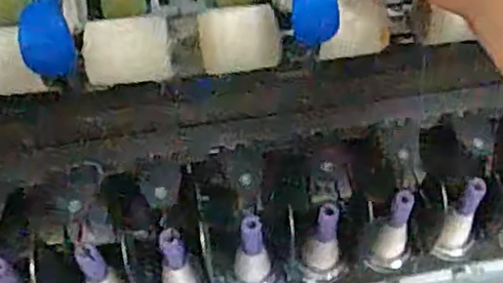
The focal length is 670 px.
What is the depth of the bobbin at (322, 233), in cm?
65.0
